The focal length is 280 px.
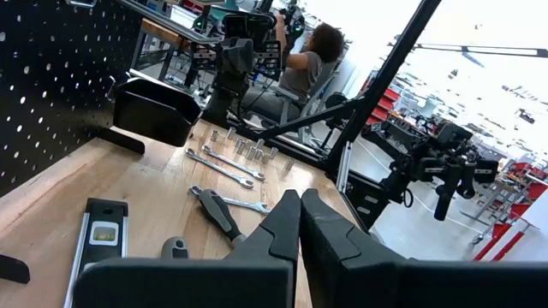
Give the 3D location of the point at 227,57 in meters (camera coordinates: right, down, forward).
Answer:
(-0.093, -0.189, 0.529)

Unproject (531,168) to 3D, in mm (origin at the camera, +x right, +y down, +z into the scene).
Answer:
(2980, 142, 3202)

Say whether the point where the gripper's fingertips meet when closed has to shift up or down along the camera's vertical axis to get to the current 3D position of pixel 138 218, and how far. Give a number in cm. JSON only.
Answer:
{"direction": "down", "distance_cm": 5.4}

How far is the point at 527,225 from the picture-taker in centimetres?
266.5

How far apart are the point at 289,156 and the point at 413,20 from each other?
461mm

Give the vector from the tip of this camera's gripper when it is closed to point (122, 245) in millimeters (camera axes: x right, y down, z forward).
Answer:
(-159, 67, 158)

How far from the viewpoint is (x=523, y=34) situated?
357.2 cm

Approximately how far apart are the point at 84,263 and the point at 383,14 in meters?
4.527

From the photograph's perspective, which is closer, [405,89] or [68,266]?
[68,266]

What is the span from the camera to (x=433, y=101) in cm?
419.5

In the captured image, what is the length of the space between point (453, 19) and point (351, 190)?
4.494m

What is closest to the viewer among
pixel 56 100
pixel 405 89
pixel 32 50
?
pixel 32 50

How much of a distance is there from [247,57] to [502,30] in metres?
4.749

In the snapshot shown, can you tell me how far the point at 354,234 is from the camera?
0.070m

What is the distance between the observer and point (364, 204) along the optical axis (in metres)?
0.880

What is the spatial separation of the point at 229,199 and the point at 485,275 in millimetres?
422

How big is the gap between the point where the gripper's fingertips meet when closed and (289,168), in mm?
597

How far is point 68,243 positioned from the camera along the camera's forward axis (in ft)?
0.843

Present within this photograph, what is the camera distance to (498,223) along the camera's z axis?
312.8 centimetres

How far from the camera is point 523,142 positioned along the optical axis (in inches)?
134.66

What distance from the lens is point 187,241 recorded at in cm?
33.0

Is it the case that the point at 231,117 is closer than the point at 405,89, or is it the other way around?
the point at 231,117

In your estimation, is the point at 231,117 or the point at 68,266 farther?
the point at 231,117

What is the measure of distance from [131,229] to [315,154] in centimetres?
60.6

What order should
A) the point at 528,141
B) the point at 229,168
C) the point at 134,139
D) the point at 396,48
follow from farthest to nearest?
the point at 528,141, the point at 396,48, the point at 229,168, the point at 134,139

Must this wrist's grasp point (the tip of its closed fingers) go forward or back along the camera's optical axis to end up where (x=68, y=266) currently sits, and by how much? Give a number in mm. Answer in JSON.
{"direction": "forward", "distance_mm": 129}

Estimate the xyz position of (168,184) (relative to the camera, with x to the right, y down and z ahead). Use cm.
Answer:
(-16.1, 4.1, 41.2)
